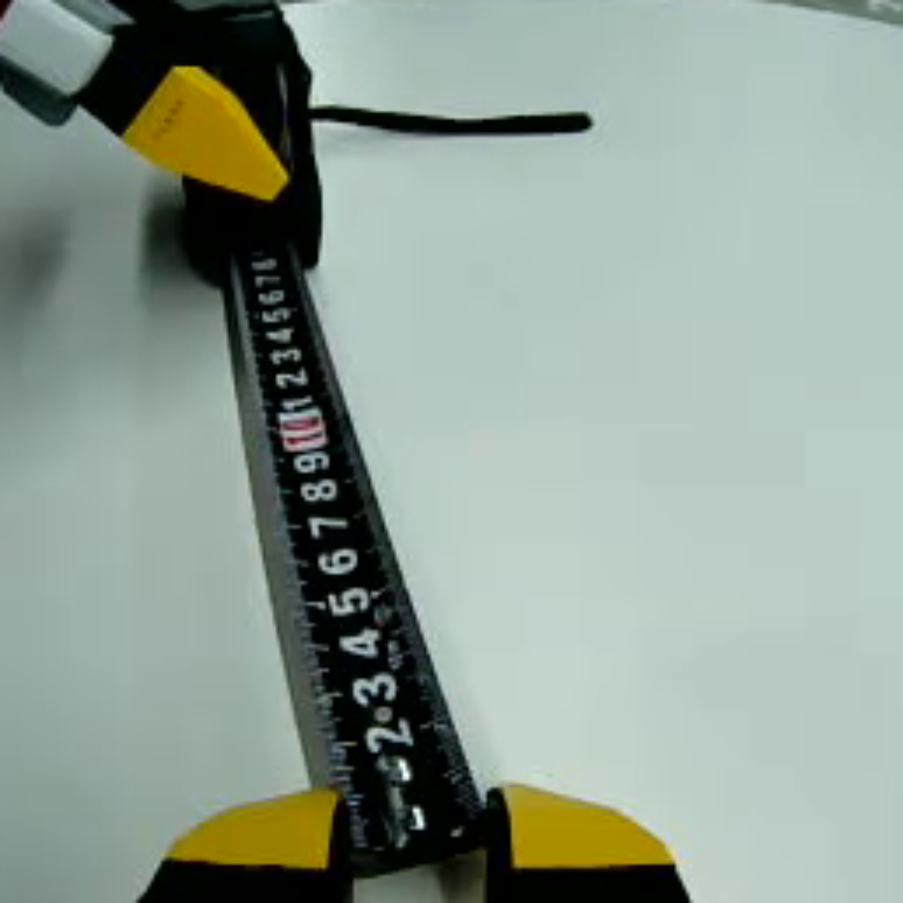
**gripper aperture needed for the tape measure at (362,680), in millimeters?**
25 millimeters

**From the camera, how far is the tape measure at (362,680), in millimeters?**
126 millimeters

